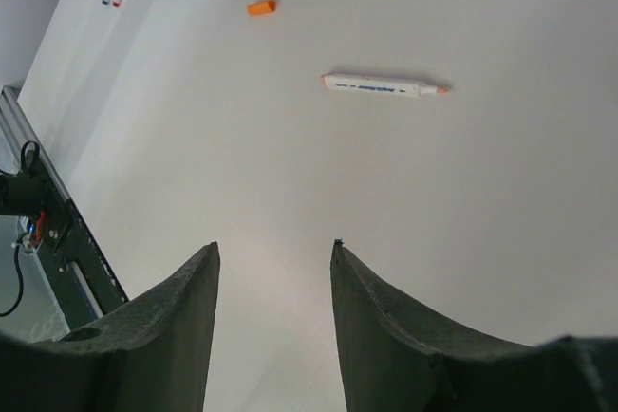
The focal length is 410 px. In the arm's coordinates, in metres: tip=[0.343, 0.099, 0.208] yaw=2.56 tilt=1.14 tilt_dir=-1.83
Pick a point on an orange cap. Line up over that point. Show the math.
Orange cap: at (260, 8)
Going straight down, the gripper lands at: (426, 260)
Error right in the picture ≈ -0.149 m
Error up in the picture ≈ 0.260 m
Picture right, in the arm's axes = (cos(yaw), sin(yaw)) = (cos(2.56), sin(2.56)) = (-0.836, 0.549)
Picture up, in the arm's axes = (-sin(yaw), cos(yaw)) = (-0.549, -0.836)
Move = error right × picture right + error up × picture up = -0.149 × (-0.836, 0.549) + 0.260 × (-0.549, -0.836) = (-0.018, -0.299) m
Target = tip + move = (0.343, 0.099) + (-0.018, -0.299) = (0.325, -0.200) m
Length of the move = √((-0.018)² + (-0.299)²) = 0.300 m
Lined up before moving (within 0.02 m)? 0.300 ≥ 0.02, so no
